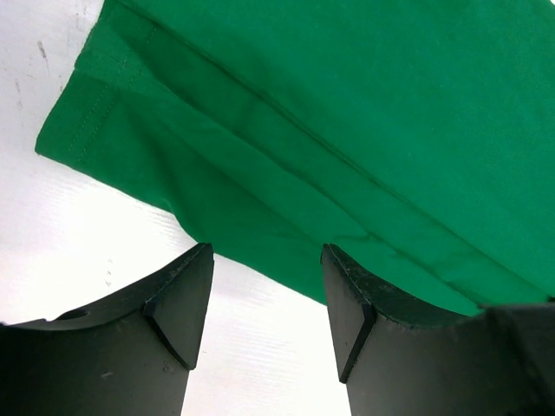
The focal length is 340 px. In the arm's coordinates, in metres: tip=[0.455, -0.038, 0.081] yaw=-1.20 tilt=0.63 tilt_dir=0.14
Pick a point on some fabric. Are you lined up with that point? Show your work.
Fabric: pixel (382, 129)
Spot straight below the gripper: (253, 212)
Error right in the picture ≈ 0.079 m
Error up in the picture ≈ 0.049 m
Picture right, in the arm's axes = (cos(yaw), sin(yaw)) = (cos(-1.20), sin(-1.20)) = (0.362, -0.932)
Picture up, in the arm's axes = (-sin(yaw), cos(yaw)) = (0.932, 0.362)
Move = error right × picture right + error up × picture up = 0.079 × (0.362, -0.932) + 0.049 × (0.932, 0.362) = (0.074, -0.056) m
New position = tip + move = (0.455, -0.038) + (0.074, -0.056) = (0.529, -0.094) m
Length of the move = √(0.074² + (-0.056)²) = 0.093 m
Lined up (within 0.02 m)? 0.093 ≥ 0.02, so no
